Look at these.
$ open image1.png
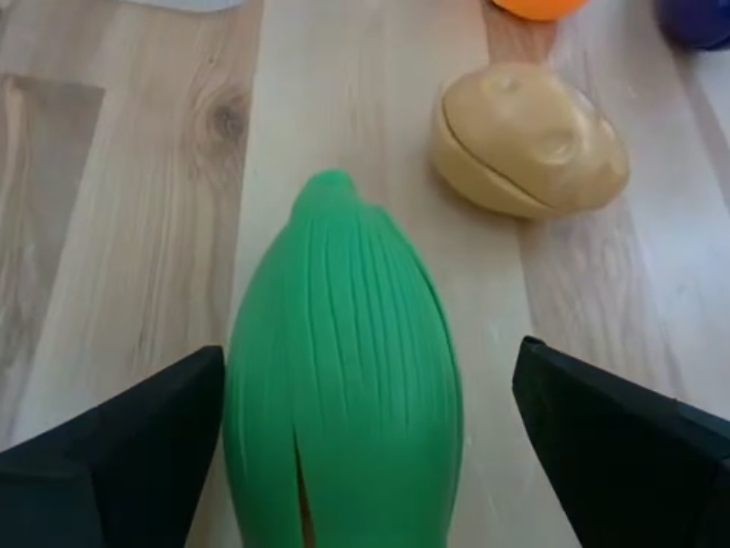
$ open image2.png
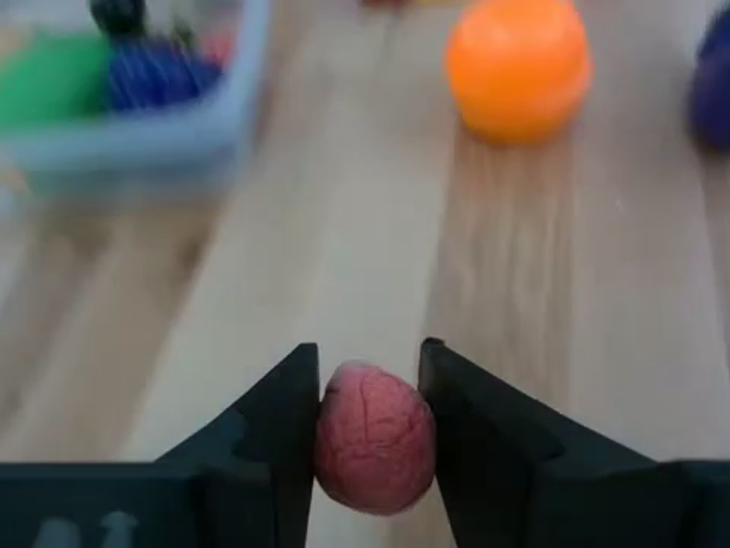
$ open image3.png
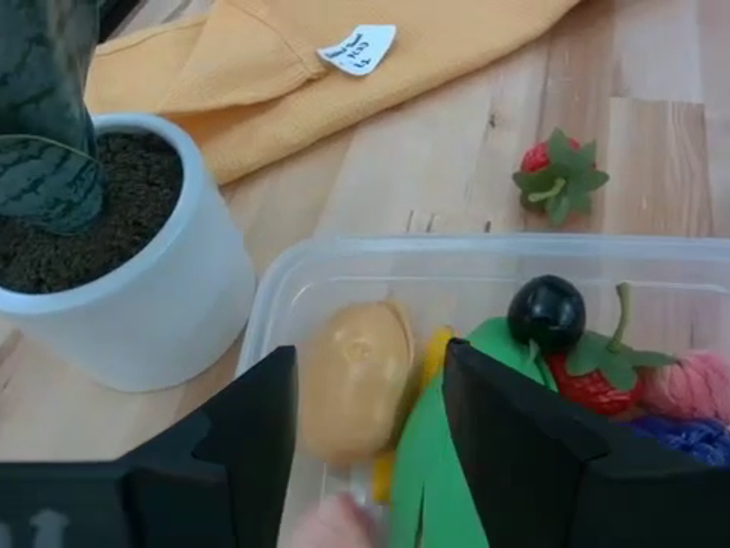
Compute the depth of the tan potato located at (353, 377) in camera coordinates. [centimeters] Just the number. 16.3
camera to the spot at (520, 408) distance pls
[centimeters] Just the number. 7.4
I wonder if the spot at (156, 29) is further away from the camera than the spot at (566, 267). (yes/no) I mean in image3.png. yes
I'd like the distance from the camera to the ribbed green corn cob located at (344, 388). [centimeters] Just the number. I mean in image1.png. 8.7
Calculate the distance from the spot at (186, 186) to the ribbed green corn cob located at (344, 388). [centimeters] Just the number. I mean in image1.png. 8.3
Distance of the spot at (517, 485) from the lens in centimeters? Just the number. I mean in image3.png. 7.5
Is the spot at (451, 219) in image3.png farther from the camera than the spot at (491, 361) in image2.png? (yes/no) yes
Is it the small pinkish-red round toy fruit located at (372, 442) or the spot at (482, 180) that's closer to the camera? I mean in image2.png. small pinkish-red round toy fruit located at (372, 442)
